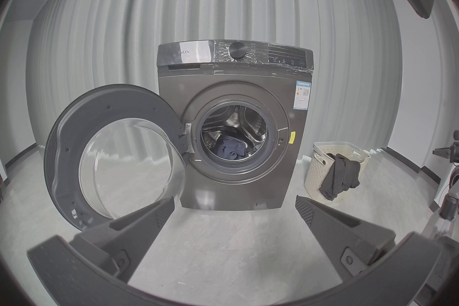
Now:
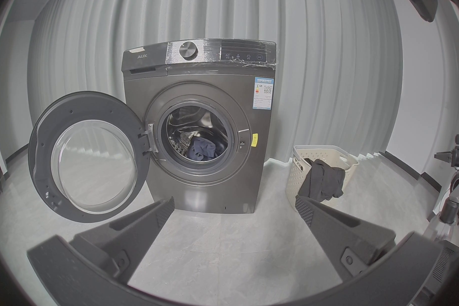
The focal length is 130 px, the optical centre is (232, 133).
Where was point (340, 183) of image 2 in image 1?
[357, 175]
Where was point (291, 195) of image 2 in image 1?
[312, 189]
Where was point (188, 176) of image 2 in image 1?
[224, 175]
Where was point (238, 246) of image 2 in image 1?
[273, 239]
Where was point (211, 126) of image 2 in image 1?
[237, 125]
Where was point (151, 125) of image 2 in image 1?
[189, 124]
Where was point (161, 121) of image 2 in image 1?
[202, 120]
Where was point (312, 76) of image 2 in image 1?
[324, 77]
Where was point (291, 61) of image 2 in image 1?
hidden
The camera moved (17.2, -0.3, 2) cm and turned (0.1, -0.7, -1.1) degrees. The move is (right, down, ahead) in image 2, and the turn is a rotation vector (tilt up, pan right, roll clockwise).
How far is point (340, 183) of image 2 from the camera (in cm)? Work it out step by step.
Same point in image 1: (357, 175)
Lens distortion: too large to triangulate
Depth: about 52.1 cm
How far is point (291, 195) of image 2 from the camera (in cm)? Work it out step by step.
Same point in image 1: (312, 189)
Lens distortion: too large to triangulate
Depth: about 72.8 cm
